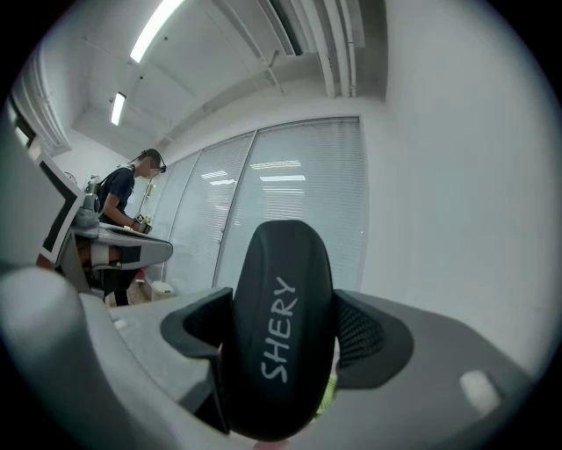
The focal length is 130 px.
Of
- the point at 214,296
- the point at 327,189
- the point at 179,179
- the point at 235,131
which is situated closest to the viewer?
the point at 214,296

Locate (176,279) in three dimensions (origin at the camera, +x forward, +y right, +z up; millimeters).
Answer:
(1211, -1208, -604)

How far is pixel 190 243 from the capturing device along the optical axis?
4.040 feet

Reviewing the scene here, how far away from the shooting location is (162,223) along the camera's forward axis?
1628 millimetres

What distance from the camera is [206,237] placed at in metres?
1.152

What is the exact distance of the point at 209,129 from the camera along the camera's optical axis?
5.903 ft

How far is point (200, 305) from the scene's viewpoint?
0.216ft

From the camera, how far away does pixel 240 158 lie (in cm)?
126.8

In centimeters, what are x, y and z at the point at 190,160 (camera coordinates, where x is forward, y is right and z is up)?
(173.3, -146.5, 103.9)

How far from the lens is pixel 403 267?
55.5 centimetres

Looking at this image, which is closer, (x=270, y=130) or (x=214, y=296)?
(x=214, y=296)

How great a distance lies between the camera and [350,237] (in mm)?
728

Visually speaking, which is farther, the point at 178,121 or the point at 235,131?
the point at 178,121

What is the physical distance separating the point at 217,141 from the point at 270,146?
0.975 m

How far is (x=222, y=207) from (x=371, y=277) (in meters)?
1.257

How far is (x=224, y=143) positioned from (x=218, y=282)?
1.634 metres

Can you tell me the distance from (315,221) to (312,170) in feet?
1.329

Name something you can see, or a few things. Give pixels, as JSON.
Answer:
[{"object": "glasses case", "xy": [282, 299]}]
